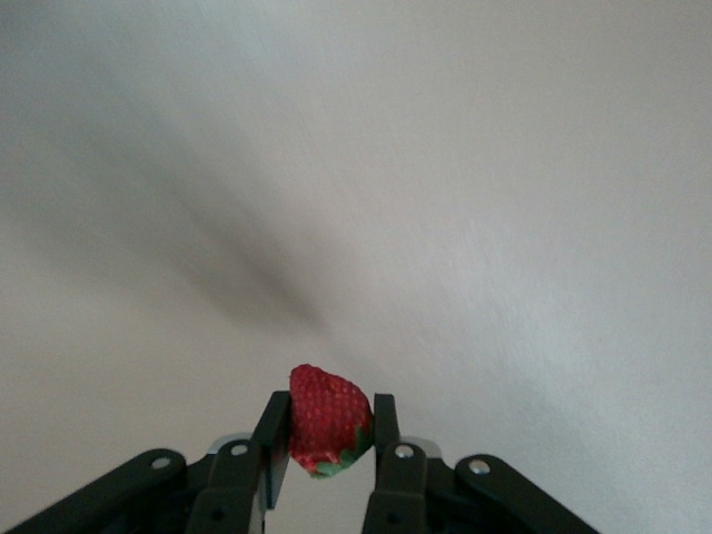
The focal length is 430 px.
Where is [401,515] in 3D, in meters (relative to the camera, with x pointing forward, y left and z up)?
(0.086, -0.008, -0.049)

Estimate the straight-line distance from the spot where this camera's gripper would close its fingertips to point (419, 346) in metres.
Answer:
0.084

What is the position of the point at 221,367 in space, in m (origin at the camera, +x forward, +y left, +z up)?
(0.230, 0.074, -0.051)

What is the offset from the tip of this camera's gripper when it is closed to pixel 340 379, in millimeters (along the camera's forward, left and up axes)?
(-12, -4, 24)

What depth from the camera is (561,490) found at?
25.6 cm

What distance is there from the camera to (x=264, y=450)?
12.2 centimetres

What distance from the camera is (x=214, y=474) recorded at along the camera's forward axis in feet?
0.349

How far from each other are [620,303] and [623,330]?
0.017 meters

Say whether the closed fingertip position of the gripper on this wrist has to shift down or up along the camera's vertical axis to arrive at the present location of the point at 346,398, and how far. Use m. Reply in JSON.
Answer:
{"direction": "up", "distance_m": 0.020}

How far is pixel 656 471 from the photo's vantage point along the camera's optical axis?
0.840ft

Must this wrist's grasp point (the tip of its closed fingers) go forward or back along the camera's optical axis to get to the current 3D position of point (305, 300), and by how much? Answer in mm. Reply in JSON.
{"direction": "forward", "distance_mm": 60}

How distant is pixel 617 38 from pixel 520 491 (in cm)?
21.1

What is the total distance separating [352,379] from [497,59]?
0.177m

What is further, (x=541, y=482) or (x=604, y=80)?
(x=541, y=482)

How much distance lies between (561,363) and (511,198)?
0.097m

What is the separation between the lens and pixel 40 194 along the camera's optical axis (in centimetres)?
20.8

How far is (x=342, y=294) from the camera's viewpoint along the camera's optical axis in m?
0.225

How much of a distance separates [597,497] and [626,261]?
145mm

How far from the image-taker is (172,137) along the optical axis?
20.5cm

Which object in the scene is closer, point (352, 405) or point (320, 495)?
point (352, 405)

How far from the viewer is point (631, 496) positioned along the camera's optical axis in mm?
259

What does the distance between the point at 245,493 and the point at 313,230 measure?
142 millimetres

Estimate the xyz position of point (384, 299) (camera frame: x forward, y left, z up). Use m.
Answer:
(0.226, -0.013, -0.015)

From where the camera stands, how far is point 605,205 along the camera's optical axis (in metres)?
0.221

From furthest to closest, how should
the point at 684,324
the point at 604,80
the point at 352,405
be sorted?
1. the point at 684,324
2. the point at 604,80
3. the point at 352,405

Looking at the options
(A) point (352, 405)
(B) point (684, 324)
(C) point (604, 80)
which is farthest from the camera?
(B) point (684, 324)
